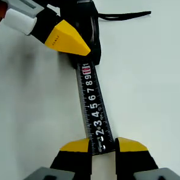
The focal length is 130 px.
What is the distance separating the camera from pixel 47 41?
117mm

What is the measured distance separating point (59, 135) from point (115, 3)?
314mm

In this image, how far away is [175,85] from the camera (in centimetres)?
14.7

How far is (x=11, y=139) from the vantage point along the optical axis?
13.7 cm

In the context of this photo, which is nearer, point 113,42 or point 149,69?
point 149,69

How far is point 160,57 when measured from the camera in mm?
173

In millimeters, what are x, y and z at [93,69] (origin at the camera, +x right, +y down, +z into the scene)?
(4, -26, 159)

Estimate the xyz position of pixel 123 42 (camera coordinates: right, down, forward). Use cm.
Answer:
(5.4, -7.8, 19.5)

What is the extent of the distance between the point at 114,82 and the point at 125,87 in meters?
0.015

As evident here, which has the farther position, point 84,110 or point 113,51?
point 113,51

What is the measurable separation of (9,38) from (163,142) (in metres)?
0.352

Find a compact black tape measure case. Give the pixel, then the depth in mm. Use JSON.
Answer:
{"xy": [90, 26], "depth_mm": 131}

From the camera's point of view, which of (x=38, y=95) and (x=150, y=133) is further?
(x=38, y=95)

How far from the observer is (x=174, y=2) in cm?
28.0

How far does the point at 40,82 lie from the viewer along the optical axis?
17.3 cm

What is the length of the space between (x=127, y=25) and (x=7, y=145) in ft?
0.920

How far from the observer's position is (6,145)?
133 mm

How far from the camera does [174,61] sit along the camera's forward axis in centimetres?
16.6
